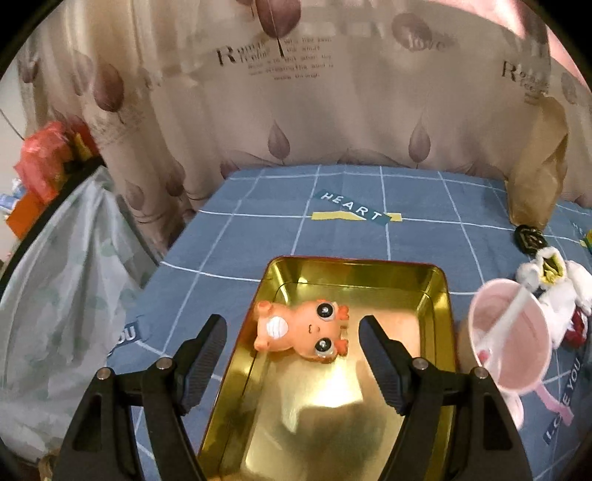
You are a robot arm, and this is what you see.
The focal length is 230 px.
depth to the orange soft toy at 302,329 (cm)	17.9
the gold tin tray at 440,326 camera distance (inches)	6.6
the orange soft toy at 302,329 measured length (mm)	75
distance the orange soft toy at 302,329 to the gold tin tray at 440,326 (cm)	12.7
